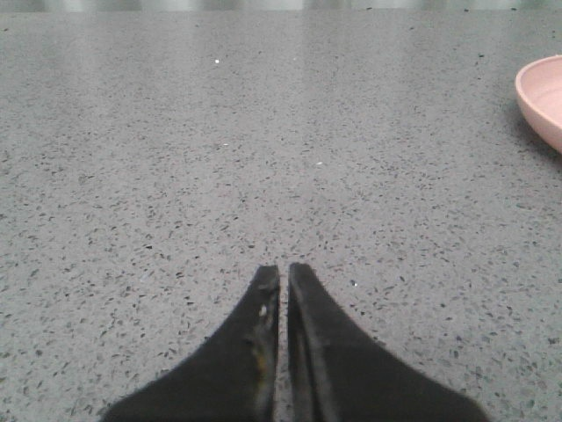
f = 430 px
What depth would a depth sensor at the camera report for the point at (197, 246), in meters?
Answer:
The distance from the camera to the point at (197, 246) comes out to 0.199 m.
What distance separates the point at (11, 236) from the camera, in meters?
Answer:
From the viewpoint of this photo, the point at (11, 236) is 0.206 m away.
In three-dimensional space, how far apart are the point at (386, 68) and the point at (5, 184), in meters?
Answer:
The point at (386, 68) and the point at (5, 184) sit about 0.314 m from each other.
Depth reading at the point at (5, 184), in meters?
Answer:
The depth of the point at (5, 184) is 0.244 m.
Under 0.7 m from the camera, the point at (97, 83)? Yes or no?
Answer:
yes
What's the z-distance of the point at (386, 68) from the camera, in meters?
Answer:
The point at (386, 68) sits 0.399 m from the camera.
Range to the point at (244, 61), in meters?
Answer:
The estimated depth of the point at (244, 61) from the camera is 0.416 m.
